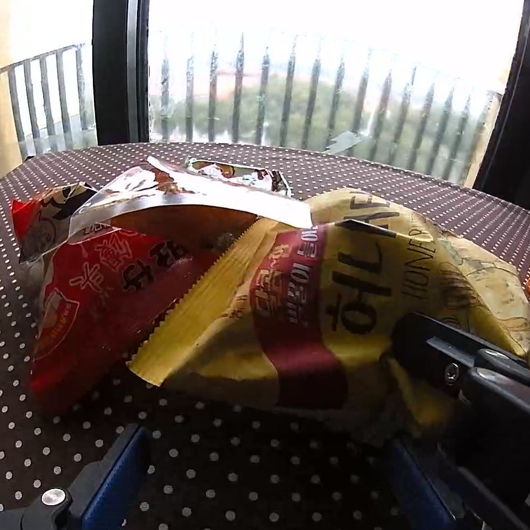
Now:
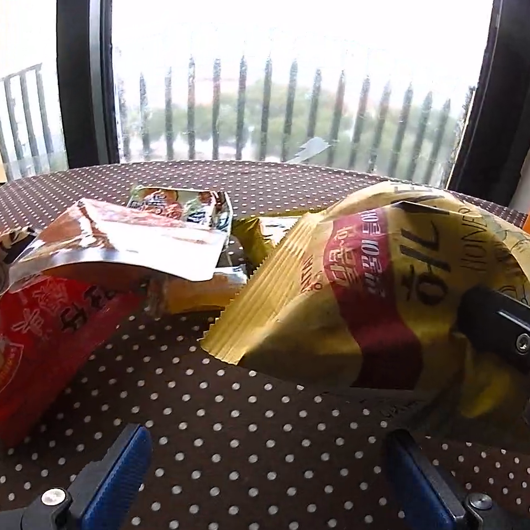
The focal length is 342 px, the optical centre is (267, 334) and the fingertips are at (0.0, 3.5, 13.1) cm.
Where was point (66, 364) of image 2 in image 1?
[125, 326]
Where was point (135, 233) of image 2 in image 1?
[218, 186]
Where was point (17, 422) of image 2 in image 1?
[66, 387]
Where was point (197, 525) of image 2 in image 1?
[212, 513]
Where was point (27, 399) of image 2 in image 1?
[81, 362]
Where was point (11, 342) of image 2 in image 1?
[66, 298]
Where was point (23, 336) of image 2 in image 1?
[80, 293]
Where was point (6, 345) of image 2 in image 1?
[61, 301]
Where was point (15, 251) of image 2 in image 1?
[71, 205]
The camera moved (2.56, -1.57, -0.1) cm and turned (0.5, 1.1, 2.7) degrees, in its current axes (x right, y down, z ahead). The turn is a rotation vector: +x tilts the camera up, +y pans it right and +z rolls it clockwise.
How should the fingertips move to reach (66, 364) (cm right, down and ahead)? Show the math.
Match in image 1: (125, 326)
Lens distortion: too large to triangulate
Estimated depth ≈ 15.6 cm
Right of the camera ≈ -10.6 cm
Down from the camera ≈ 1.6 cm
From the fingertips = (right, down, depth) - fingertips = (-10.6, 1.6, 15.6) - (0.0, 3.5, 13.1) = (-10.6, -1.9, 2.5) cm
Between the fingers? no
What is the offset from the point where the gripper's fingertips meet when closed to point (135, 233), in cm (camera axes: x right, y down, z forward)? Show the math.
Match in image 1: (218, 186)
Lens distortion: too large to triangulate
Estimated depth ≈ 14.1 cm
Right of the camera ≈ -5.9 cm
Down from the camera ≈ -4.5 cm
From the fingertips = (right, down, depth) - fingertips = (-5.9, -4.5, 14.1) - (0.0, 3.5, 13.1) = (-5.9, -8.0, 1.0) cm
Between the fingers? no
